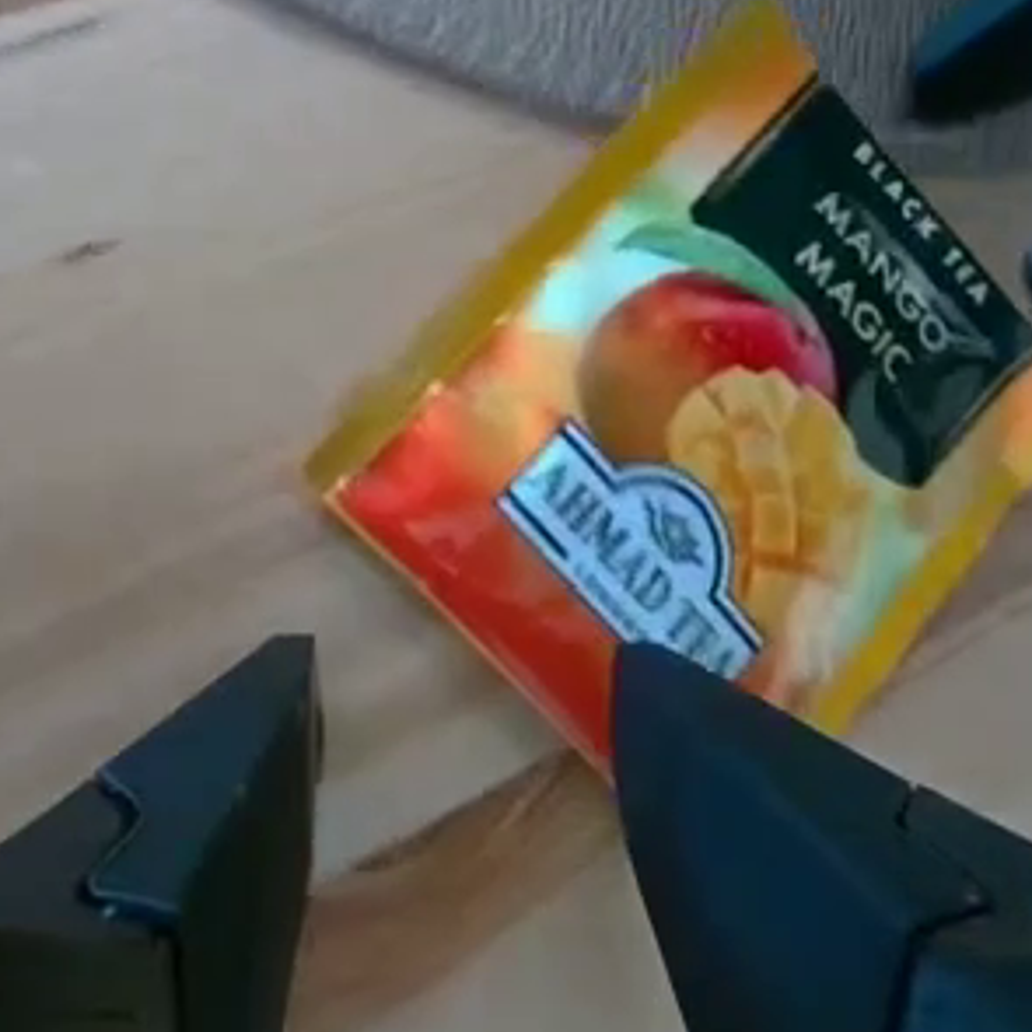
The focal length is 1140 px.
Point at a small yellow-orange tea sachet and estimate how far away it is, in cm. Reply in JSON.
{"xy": [708, 432], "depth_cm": 12.1}
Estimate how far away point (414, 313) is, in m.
0.12
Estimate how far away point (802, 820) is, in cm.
7.1
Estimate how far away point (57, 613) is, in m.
0.10
